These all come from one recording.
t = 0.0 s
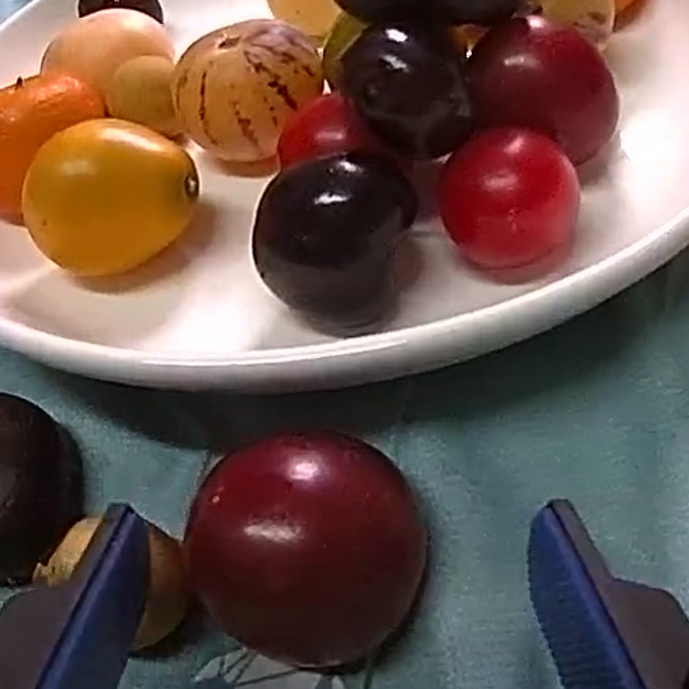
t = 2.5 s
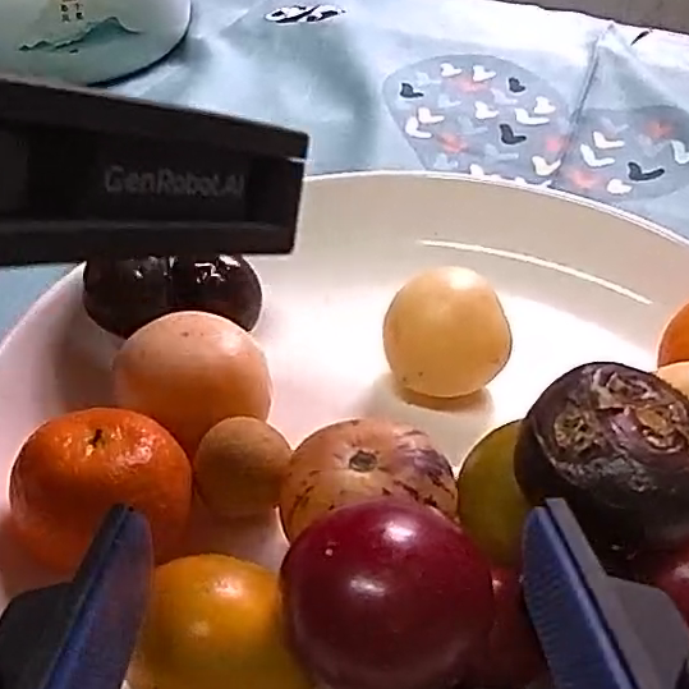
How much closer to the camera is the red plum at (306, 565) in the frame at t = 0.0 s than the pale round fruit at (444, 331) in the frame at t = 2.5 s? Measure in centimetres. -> 10.9
